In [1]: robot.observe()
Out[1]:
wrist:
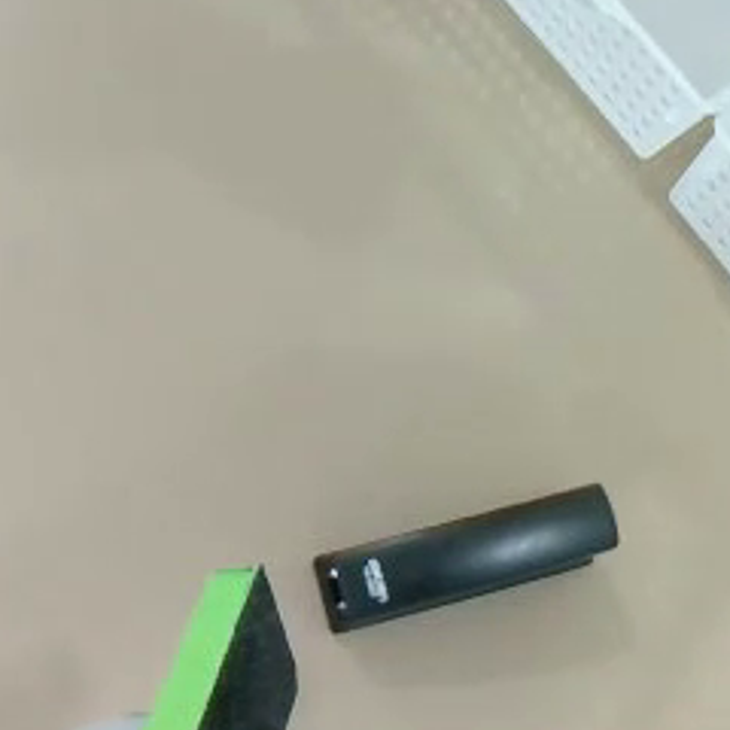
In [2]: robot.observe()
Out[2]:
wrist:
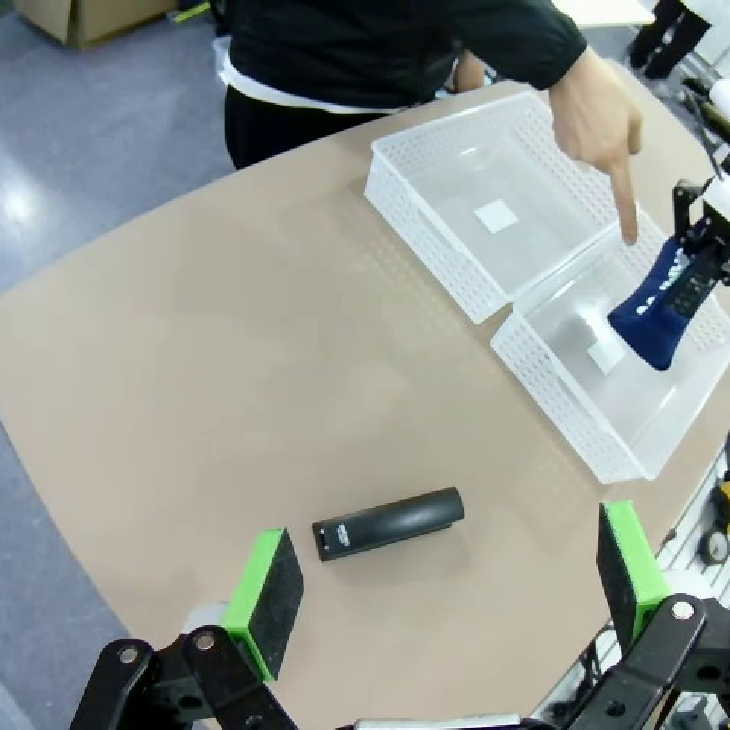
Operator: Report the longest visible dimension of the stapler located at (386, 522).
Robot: 12.0 cm
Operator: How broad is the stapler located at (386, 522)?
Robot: 3.1 cm
